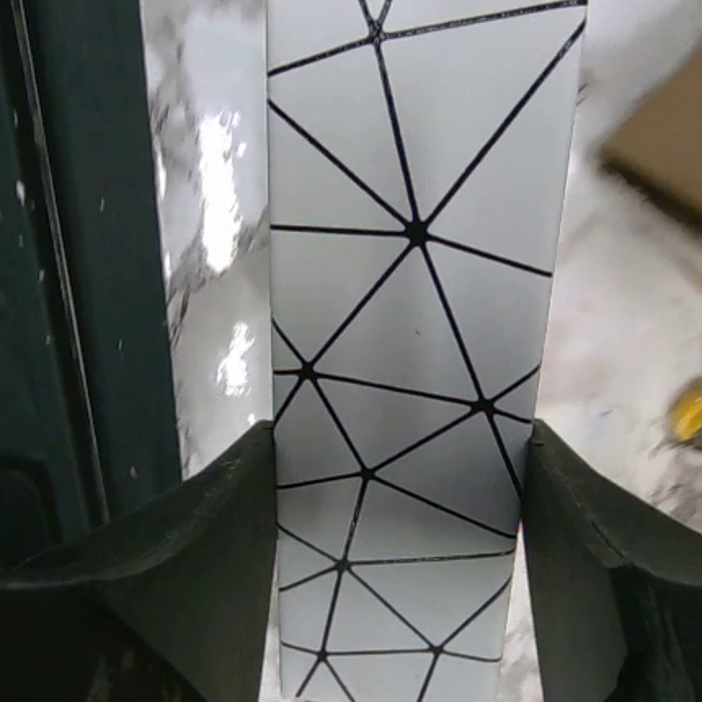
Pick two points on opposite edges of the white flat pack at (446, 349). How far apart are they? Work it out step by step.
Actual span ≈ 5.2 cm
Edges: (272, 340), (541, 354)
Apparent span = √((541 - 272)² + (354 - 340)²) = 269 px
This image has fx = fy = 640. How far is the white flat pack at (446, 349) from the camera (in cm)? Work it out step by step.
Distance = focal length × actual span / apparent span = 640 × 5.2 / 269 = 12.4 cm
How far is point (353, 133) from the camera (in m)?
0.111
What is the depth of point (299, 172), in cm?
11.4
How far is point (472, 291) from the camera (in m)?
0.119
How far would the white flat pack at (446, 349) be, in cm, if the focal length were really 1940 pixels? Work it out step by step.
Distance = focal length × actual span / apparent span = 1940 × 5.2 / 269 = 37.5 cm
